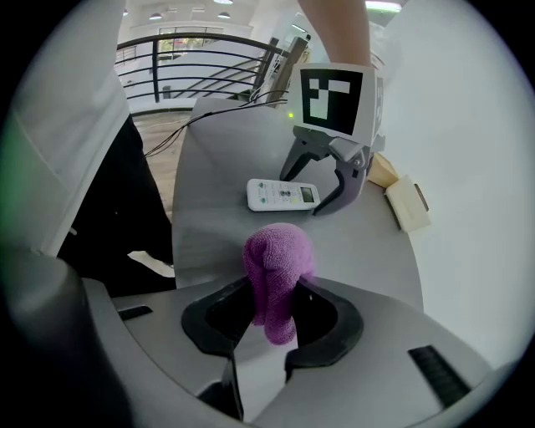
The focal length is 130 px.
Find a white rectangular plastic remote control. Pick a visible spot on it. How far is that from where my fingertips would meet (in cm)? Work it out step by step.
Where the fingertips would meet: at (264, 271), depth ≈ 10.7 cm
White rectangular plastic remote control: at (266, 195), depth ≈ 18.6 cm
Forward = object depth − fingertip depth = 18.6 − 10.7 = 7.9 cm
Right of the fingertips ≈ -0.1 cm
Down from the fingertips ≈ -7.8 cm
Straight-line distance = √(forward² + right² + down²) = √(7.9² + (-0.1)² + (-7.8)²) = 11.1 cm
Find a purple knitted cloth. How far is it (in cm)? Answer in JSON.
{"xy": [277, 254], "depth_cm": 8.1}
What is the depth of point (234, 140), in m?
0.24
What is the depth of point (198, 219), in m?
0.16
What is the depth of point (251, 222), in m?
0.18
